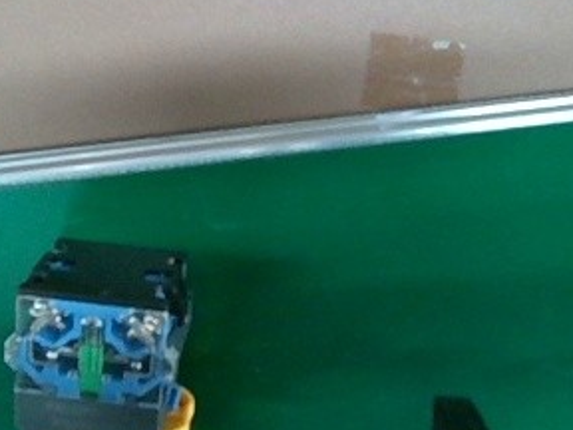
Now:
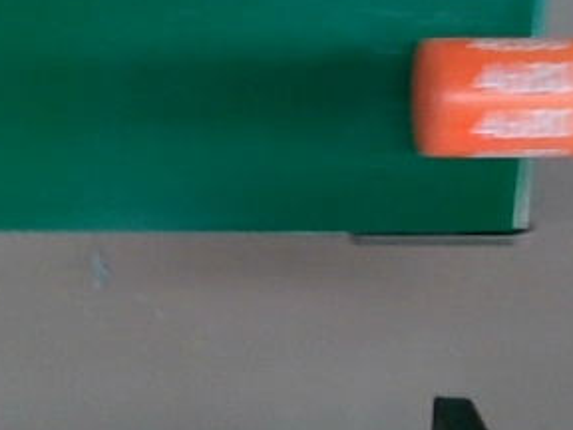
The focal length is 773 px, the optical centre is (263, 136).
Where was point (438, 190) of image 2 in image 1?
out of view
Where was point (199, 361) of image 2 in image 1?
out of view
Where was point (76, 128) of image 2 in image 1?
out of view
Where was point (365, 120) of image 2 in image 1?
out of view
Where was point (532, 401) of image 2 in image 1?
out of view
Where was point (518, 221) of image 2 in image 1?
out of view
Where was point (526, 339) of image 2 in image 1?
out of view
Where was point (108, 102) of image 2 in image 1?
out of view
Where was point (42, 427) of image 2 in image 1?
out of view
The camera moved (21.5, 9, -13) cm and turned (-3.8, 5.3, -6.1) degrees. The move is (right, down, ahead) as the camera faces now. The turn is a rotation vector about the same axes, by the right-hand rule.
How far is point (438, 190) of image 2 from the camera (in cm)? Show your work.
In image 1: out of view, so can't triangulate
Estimated depth ≈ 33.4 cm
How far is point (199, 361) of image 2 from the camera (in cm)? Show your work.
In image 1: out of view, so can't triangulate
Estimated depth ≈ 44.2 cm
